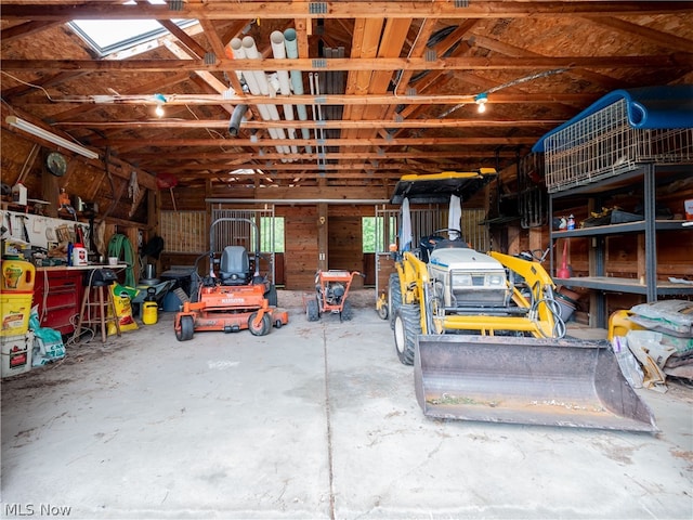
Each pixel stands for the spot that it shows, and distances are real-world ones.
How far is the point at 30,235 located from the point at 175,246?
147 inches

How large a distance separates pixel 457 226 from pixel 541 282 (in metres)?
1.74

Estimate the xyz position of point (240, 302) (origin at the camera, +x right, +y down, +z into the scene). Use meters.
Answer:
(-1.44, 0.58, 4.33)

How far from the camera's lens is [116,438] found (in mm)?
1817

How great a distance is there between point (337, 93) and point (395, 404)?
327 centimetres

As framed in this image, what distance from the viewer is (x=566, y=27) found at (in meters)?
2.84

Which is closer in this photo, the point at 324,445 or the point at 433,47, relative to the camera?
the point at 324,445

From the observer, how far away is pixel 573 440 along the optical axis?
1784 millimetres

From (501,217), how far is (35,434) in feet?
20.8

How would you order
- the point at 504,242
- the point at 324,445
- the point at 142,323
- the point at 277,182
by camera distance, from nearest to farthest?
the point at 324,445 → the point at 142,323 → the point at 504,242 → the point at 277,182

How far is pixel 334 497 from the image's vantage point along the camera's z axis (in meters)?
1.37

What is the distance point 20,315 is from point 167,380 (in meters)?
1.59

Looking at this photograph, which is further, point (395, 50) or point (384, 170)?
point (384, 170)

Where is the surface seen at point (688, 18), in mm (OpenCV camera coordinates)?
(2803, -1976, 2605)

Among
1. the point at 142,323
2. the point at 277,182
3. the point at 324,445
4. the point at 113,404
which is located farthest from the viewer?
the point at 277,182

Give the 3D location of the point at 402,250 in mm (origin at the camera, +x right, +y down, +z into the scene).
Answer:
(767, -127, 4371)

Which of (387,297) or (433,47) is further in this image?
(387,297)

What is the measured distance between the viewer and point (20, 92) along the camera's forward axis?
3.47m

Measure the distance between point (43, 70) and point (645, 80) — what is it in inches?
237

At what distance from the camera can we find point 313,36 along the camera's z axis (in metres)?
3.27

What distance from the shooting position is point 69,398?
2350 mm

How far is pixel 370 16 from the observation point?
2.29 m

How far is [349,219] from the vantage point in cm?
1066
